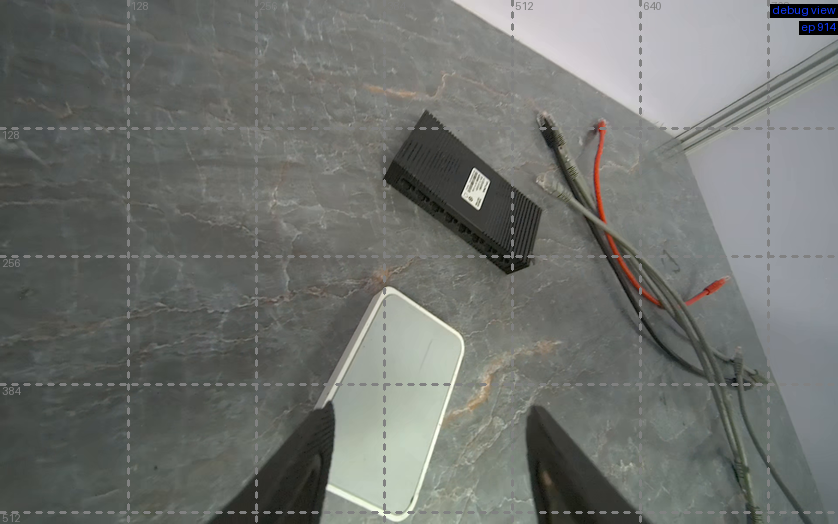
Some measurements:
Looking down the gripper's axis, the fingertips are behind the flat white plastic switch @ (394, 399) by 5.9 cm.
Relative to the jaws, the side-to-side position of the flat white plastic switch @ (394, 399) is 1.6 cm to the left.
